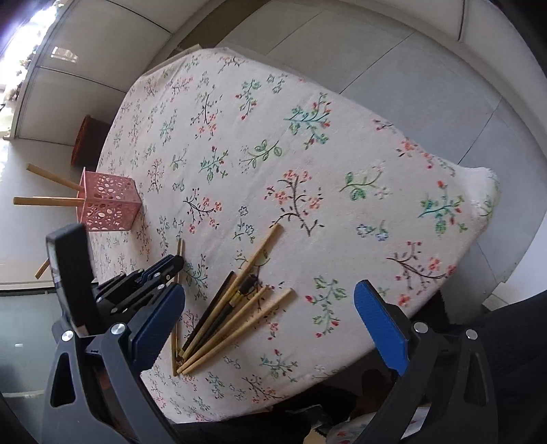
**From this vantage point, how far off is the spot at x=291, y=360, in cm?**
The depth is 17.0cm.

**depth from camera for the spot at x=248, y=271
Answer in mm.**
192mm from the camera.

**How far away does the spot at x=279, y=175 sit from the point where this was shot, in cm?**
The depth is 17.9cm.

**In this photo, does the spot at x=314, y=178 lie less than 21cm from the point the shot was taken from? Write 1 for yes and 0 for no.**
1

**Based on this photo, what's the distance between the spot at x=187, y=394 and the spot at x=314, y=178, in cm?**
~38.0cm

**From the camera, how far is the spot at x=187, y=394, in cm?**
I'd say 25.1cm.

